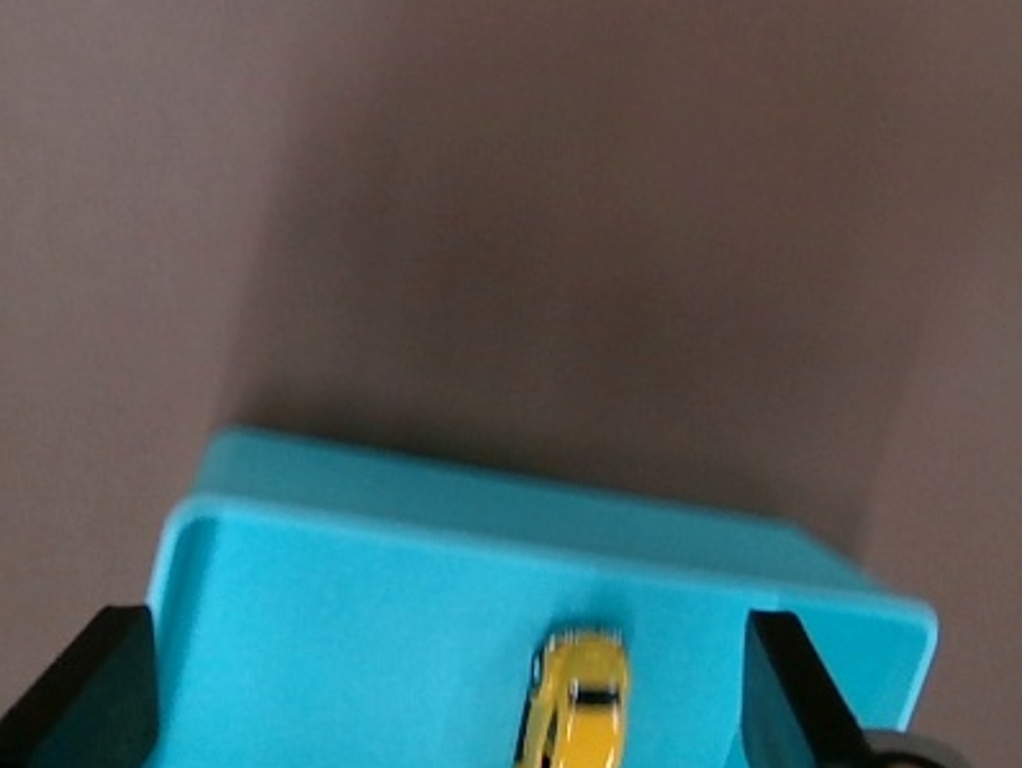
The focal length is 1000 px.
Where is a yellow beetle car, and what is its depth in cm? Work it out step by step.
Location: (573, 723)
Opposite edges: (522, 725), (623, 746)
Span in pixels = √((623 − 522)² + (746 − 725)²) = 103 px
True span ≈ 4.9 cm
Depth = focal length × true span ÷ span in pixels = 1000 × 4.9 ÷ 103 = 47.6 cm
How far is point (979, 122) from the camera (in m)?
0.496
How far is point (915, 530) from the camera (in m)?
0.529
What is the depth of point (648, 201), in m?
0.458
